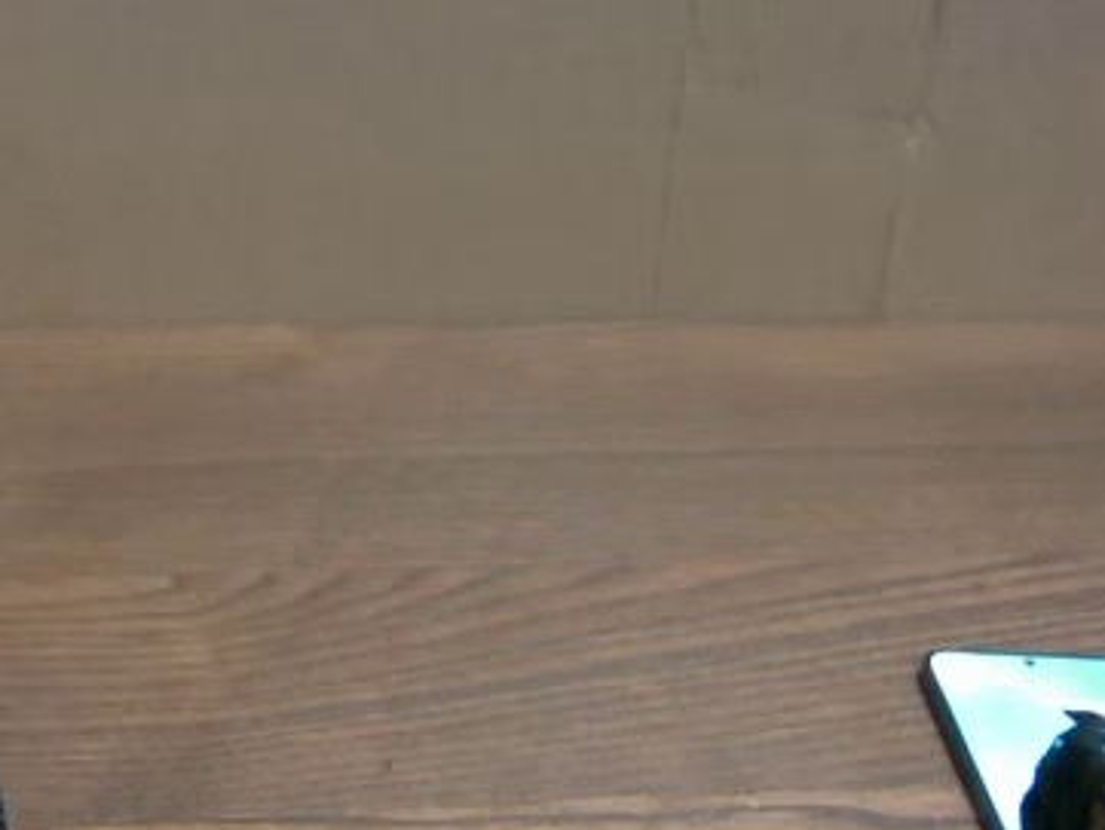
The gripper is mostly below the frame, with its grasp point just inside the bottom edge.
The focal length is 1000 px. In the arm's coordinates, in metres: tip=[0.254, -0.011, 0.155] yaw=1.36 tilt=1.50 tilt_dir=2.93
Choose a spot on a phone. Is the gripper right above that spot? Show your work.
Phone: pixel (1002, 696)
Going straight down, the gripper lands: below the picture
Offset right in the picture ≈ 0.177 m
Offset up in the picture ≈ 0.183 m
Picture right, in the arm's axes = (cos(yaw), sin(yaw)) = (cos(1.36), sin(1.36)) = (0.209, 0.978)
Picture up, in the arm's axes = (-sin(yaw), cos(yaw)) = (-0.978, 0.209)
Move = offset right * picture right + offset up * picture up = 0.177 * (0.209, 0.978) + 0.183 * (-0.978, 0.209) = (-0.142, 0.211) m
Goal = tip + move = (0.254, -0.011) + (-0.142, 0.211) = (0.112, 0.200) m
Distance to move = sqrt((-0.142)^2 + 0.211^2) = 0.254 m
Lined up (within 0.02 m)? 0.254 >= 0.02, so no
